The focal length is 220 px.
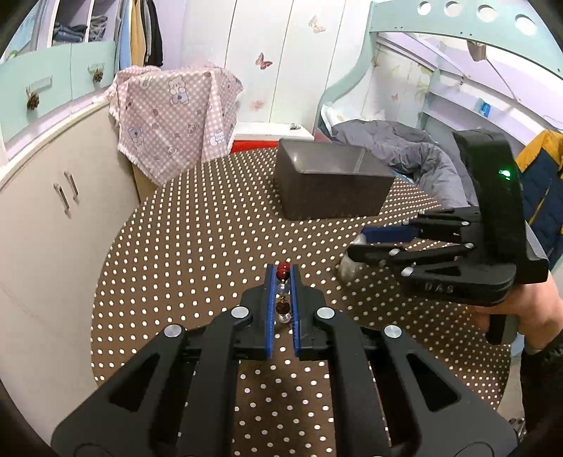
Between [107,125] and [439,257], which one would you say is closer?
[439,257]

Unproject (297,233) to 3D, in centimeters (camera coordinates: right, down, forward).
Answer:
(1.7, 1.9, 24.6)

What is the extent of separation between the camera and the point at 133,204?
96.5 centimetres

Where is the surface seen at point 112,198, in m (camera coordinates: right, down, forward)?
(-0.740, -0.083, 0.731)

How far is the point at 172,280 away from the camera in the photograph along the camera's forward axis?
0.174 meters

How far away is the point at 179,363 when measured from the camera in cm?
5.0

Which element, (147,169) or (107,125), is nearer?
(107,125)

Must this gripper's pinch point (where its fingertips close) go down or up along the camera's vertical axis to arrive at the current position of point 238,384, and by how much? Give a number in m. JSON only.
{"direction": "down", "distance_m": 0.083}

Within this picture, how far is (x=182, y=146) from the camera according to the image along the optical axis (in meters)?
0.857

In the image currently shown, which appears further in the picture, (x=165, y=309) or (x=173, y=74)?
(x=173, y=74)

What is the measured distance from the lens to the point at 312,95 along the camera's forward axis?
1521mm

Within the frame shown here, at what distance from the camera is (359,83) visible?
4.868 ft

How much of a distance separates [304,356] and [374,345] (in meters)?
0.024

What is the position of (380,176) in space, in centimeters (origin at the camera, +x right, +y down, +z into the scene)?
(12.0, -5.0, 24.7)

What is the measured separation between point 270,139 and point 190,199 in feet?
4.042

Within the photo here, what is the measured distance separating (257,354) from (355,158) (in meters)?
0.280

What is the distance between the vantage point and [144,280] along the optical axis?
16.7 centimetres

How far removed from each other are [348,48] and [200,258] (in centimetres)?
183.6

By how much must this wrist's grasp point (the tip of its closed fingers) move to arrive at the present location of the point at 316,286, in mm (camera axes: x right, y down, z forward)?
(32, 30, 65)

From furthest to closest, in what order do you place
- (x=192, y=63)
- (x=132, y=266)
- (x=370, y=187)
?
(x=192, y=63), (x=370, y=187), (x=132, y=266)

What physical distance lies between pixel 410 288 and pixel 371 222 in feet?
0.576

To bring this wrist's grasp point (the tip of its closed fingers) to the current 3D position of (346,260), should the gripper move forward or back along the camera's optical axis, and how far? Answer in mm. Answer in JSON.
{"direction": "forward", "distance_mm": 63}

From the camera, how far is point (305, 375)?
0.130m

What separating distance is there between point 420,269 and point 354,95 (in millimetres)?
1854

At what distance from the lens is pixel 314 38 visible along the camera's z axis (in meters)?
1.194

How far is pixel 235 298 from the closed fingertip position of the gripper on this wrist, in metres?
0.068

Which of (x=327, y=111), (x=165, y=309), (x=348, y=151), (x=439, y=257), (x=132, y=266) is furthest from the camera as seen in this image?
(x=327, y=111)
